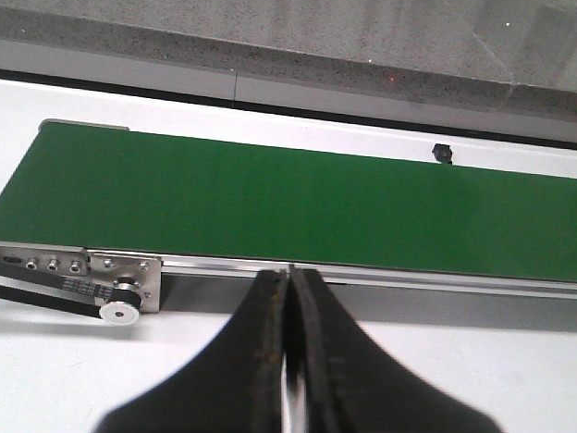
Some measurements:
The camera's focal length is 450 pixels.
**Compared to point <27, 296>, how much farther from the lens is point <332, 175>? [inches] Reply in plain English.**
Point <332, 175> is 4.4 inches farther back.

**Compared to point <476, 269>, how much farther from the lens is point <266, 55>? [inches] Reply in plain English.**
Point <266, 55> is 7.4 inches farther back.

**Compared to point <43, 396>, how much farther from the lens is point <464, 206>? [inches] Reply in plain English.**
Point <464, 206> is 4.6 inches farther back.

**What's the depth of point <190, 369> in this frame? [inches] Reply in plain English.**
2.8 inches from the camera.

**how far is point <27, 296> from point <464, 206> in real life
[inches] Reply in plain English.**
The distance is about 14.9 inches.

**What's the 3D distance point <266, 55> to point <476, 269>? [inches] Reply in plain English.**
Straight line: 14.2 inches.

